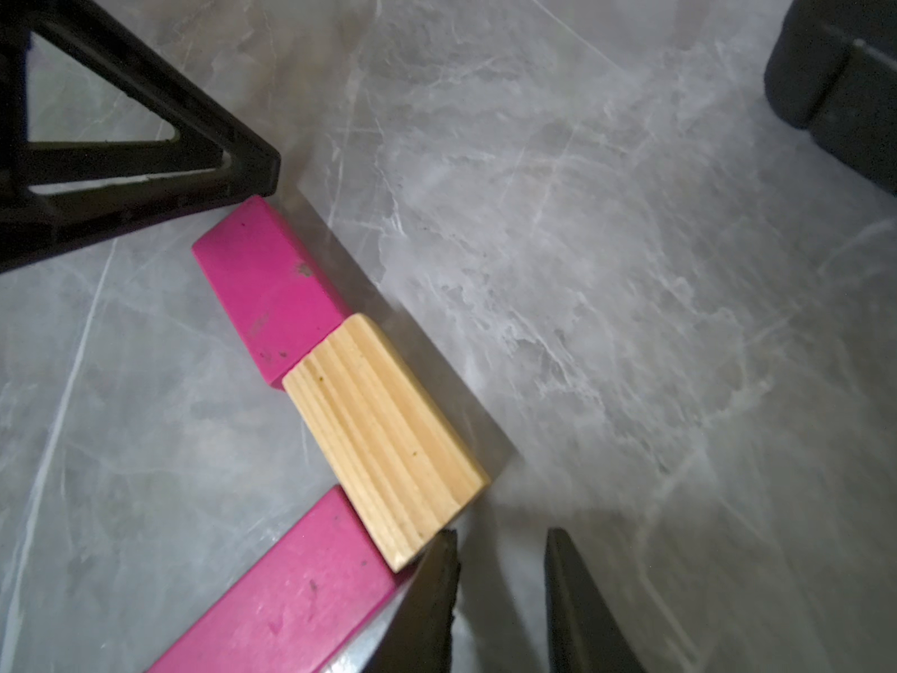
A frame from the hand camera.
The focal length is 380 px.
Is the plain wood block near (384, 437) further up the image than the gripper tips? yes
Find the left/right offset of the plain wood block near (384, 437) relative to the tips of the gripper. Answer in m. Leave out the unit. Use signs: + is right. -0.031
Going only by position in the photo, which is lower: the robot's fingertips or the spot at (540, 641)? the spot at (540, 641)
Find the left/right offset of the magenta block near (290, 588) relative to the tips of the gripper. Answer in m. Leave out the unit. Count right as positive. -0.052
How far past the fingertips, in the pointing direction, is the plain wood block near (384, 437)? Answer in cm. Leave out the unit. 1.5
